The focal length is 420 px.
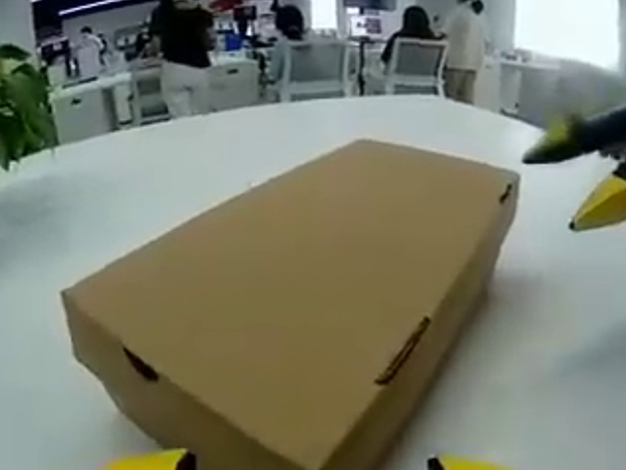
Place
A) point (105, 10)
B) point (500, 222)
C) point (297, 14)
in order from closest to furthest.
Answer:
point (500, 222)
point (297, 14)
point (105, 10)

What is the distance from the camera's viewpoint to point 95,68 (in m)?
4.396

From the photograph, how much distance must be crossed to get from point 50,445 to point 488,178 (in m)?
0.354

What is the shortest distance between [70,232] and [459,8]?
346.1 centimetres

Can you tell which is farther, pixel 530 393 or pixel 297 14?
pixel 297 14

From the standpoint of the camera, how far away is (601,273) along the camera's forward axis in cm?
33.7

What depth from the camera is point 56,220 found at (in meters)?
0.492

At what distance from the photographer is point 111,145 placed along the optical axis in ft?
2.702

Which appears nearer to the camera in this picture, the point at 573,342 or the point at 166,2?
the point at 573,342

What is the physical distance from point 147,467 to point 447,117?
3.202ft

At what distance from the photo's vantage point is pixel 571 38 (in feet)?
11.927

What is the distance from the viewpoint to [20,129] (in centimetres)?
45.0

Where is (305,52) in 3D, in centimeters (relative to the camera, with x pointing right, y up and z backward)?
(-5.1, 118.3, -251.4)

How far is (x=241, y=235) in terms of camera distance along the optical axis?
8.77 inches

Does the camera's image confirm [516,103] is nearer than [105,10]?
Yes

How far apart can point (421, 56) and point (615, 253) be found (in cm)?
272.6

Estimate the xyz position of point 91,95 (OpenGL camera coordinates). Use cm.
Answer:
(-158.7, 103.0, -258.9)

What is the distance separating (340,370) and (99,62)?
550.8 cm

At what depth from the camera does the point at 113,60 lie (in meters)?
4.612

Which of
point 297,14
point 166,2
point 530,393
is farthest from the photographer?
point 297,14

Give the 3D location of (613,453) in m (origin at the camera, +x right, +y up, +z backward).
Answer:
(0.178, -0.124, -0.172)

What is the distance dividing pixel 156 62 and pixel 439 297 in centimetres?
295.7

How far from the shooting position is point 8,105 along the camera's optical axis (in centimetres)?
41.8
